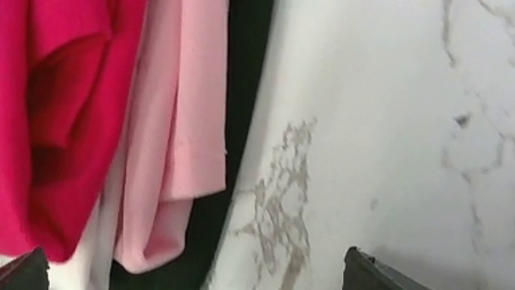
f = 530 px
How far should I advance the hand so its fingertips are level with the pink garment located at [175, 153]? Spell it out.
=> Five centimetres.
